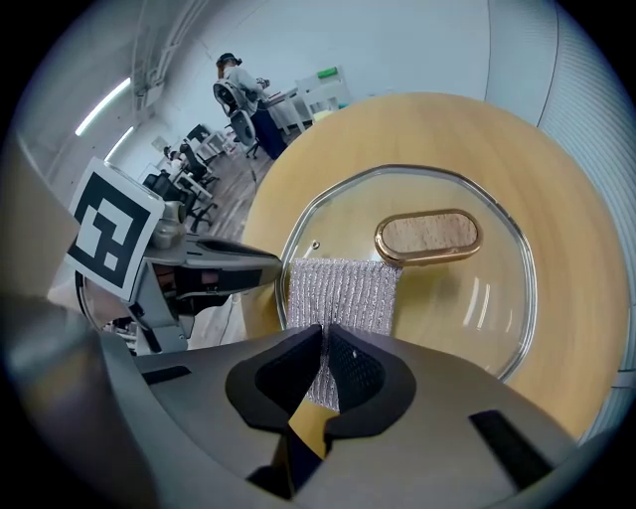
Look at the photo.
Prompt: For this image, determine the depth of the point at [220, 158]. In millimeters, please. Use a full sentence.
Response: From the lens, the point at [220, 158] is about 3288 mm away.

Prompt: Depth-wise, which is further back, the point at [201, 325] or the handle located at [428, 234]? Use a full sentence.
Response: Depth comparison of the point at [201, 325] and the handle located at [428, 234]: the farther is the point at [201, 325].

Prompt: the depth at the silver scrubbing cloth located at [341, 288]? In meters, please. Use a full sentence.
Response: The silver scrubbing cloth located at [341, 288] is at a depth of 0.119 m.

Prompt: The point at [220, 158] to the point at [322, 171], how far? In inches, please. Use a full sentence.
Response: Taking depth into account, the point at [220, 158] and the point at [322, 171] are 193.7 in apart.

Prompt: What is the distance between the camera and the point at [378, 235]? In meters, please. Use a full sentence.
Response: The z-distance from the camera to the point at [378, 235] is 0.096 m.

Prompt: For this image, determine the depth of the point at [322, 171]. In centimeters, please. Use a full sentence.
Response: The camera sees the point at [322, 171] at a depth of 25.5 cm.

